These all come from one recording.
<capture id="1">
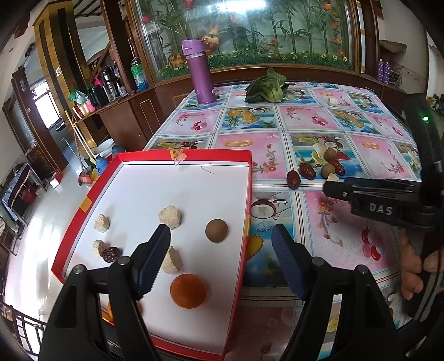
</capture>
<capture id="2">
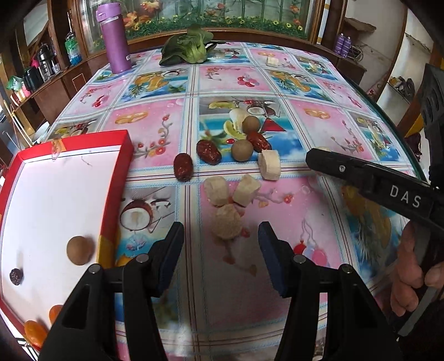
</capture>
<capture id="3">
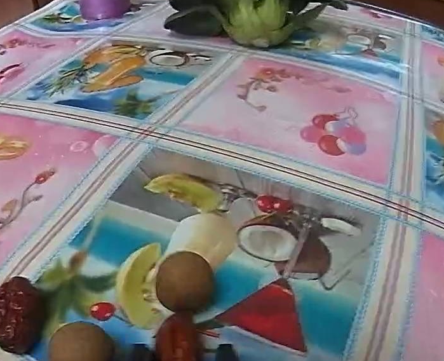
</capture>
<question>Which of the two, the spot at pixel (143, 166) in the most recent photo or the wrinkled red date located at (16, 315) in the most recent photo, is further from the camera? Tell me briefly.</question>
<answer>The more distant is the spot at pixel (143, 166) in the most recent photo.</answer>
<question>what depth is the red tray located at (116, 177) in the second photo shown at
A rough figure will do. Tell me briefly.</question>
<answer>133 mm.</answer>
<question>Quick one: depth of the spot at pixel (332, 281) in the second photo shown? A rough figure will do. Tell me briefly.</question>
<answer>It's 60 mm away.</answer>
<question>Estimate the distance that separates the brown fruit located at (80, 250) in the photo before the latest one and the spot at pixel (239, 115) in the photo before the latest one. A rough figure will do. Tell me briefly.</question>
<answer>Looks like 231 mm.</answer>
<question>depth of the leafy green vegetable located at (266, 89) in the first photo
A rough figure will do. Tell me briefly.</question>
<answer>About 404 mm.</answer>
